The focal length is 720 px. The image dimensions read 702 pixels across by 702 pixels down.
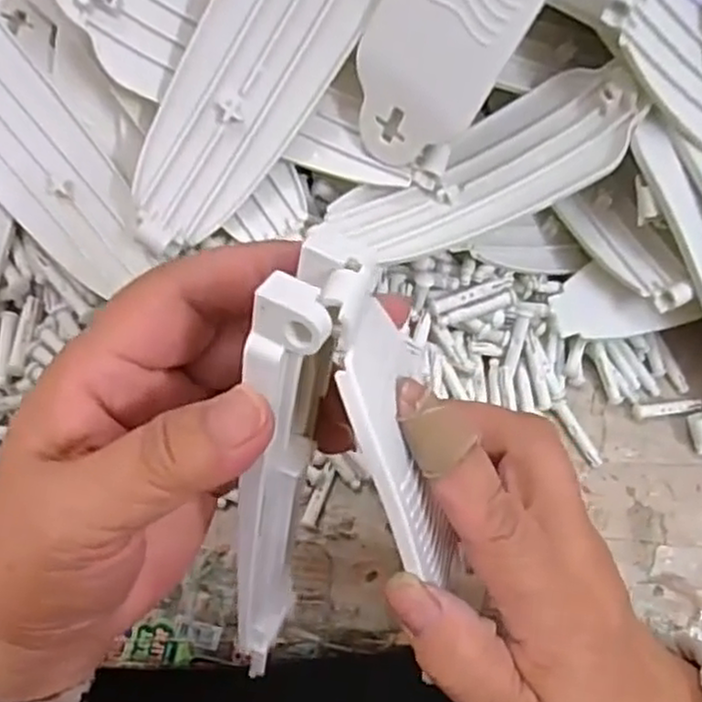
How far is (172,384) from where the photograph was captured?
20.5cm

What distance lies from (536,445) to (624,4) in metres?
0.191

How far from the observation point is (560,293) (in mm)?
363

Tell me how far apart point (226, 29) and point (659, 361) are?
0.826ft

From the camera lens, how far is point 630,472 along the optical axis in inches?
14.13

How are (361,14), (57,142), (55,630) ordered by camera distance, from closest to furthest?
1. (55,630)
2. (361,14)
3. (57,142)

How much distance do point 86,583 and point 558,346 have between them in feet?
0.862

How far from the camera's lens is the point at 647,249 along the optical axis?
35.0cm

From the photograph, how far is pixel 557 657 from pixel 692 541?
20.7 centimetres

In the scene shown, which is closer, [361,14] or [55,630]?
[55,630]

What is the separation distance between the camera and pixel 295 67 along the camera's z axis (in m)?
0.326

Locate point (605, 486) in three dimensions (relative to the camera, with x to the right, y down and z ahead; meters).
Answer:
(0.134, 0.071, 0.357)

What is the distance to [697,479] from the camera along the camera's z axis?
358 mm

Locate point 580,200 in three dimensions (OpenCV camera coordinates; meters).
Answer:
(0.114, -0.070, 0.363)

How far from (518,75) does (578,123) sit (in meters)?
0.038

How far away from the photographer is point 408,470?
186mm

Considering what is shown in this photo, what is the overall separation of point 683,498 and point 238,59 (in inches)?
11.40

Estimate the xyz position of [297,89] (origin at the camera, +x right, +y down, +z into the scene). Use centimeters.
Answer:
(-1.9, -10.2, 32.8)

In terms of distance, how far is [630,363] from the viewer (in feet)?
1.222

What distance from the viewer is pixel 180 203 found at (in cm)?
33.7

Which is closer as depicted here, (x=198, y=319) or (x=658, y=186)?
(x=198, y=319)

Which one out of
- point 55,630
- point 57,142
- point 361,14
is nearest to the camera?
point 55,630

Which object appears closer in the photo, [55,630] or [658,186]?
[55,630]
